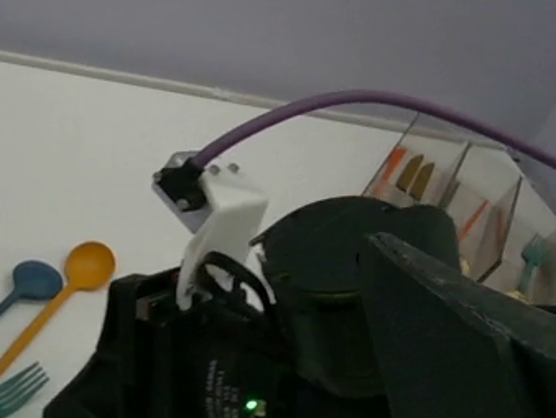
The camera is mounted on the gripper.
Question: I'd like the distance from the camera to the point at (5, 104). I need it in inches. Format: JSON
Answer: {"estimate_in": 25.4}

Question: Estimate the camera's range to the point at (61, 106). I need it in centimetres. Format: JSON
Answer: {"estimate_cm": 68.4}

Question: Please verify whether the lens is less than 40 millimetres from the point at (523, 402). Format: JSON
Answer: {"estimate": false}

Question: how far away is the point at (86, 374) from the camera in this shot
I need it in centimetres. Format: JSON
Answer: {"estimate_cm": 33.0}

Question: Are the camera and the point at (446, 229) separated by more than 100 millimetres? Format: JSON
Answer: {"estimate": true}

